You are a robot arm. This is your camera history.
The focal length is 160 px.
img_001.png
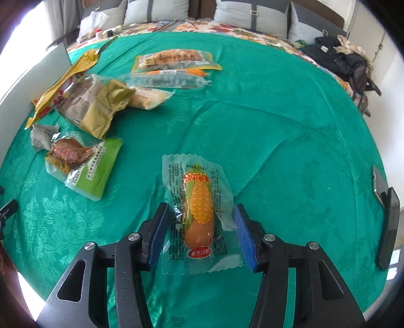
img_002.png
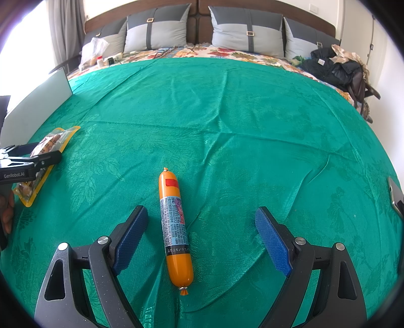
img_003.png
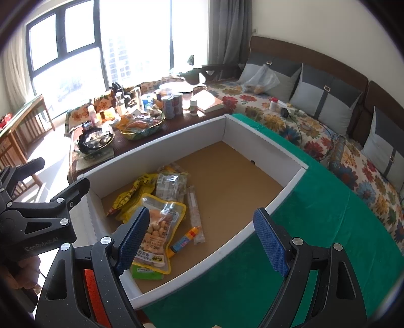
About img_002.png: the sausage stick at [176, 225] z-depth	10 cm.
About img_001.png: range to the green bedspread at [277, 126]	18 cm.
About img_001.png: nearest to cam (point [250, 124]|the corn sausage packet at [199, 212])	The corn sausage packet at [199, 212].
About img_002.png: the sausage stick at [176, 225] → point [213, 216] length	3 cm.
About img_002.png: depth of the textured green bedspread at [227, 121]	19 cm.
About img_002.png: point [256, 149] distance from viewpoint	16 cm.
